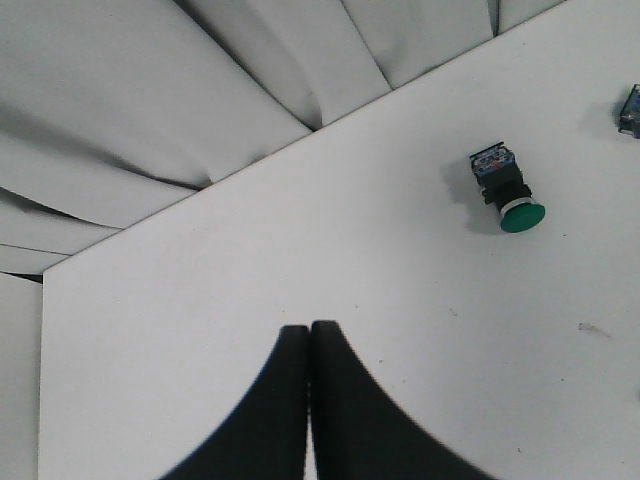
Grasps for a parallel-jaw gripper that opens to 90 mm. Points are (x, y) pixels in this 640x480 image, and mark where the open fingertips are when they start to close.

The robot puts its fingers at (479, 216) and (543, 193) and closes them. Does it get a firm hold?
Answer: Yes

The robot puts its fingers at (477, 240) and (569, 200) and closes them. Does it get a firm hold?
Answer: Yes

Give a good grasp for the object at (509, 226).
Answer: [[473, 205], [535, 176]]

